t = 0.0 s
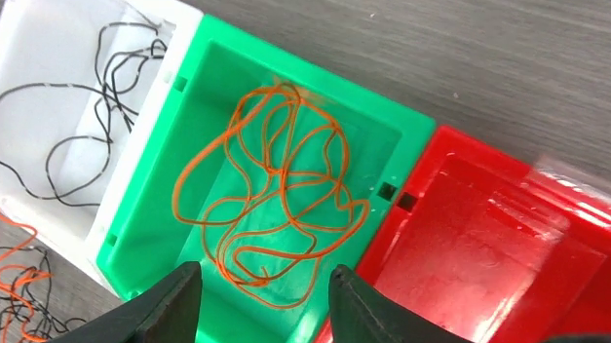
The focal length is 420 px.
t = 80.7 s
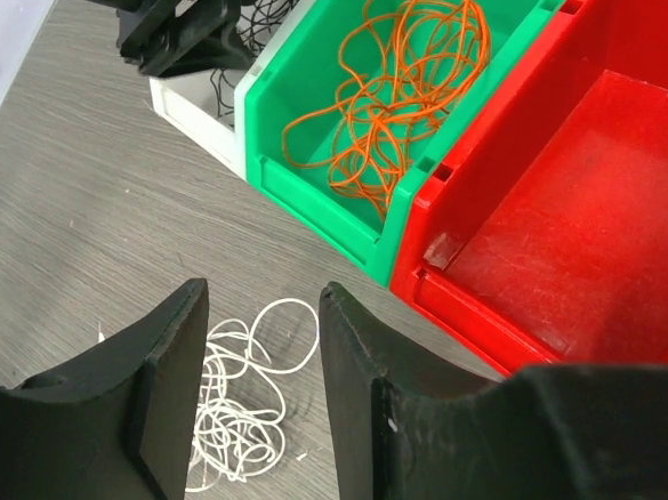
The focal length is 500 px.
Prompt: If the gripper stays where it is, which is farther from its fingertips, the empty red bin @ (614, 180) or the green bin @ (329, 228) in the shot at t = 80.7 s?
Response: The empty red bin

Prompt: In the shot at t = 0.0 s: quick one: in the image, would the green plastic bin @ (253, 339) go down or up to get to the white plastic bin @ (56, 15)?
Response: Up

